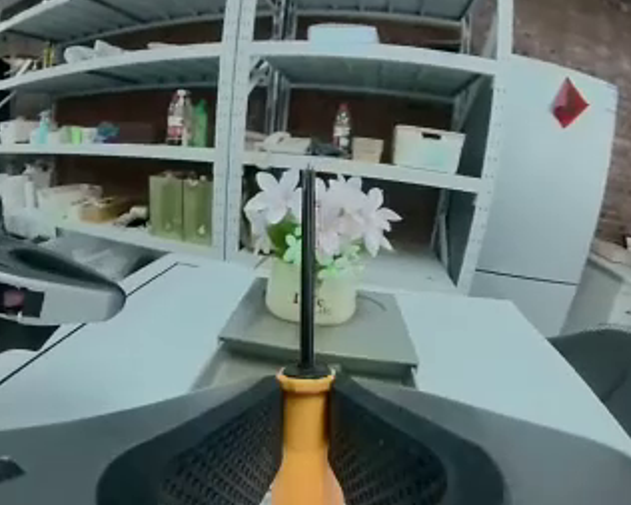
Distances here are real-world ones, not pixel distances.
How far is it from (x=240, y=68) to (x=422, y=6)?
40.02 inches

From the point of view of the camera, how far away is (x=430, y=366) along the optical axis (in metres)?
0.410

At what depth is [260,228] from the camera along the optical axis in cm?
37.2

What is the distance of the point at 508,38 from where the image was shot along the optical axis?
31.97 inches

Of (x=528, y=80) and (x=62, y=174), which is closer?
(x=528, y=80)

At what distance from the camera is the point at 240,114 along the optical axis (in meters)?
1.072

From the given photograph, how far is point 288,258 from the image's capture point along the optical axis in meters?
0.316

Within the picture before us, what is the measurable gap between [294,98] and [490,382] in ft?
5.388

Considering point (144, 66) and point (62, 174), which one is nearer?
point (144, 66)

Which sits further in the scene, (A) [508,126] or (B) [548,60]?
(B) [548,60]

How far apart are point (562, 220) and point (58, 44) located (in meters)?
3.350

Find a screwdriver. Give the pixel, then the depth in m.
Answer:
(306, 478), 0.107 m

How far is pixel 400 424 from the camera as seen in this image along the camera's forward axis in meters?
0.075

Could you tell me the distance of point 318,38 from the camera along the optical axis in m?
0.931

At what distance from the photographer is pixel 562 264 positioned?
107.2cm

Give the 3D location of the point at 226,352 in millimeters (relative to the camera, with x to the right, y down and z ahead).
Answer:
(-110, 126, 363)

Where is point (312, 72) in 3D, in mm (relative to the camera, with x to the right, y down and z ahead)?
(-10, -843, 1281)

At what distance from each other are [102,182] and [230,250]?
1.512 metres
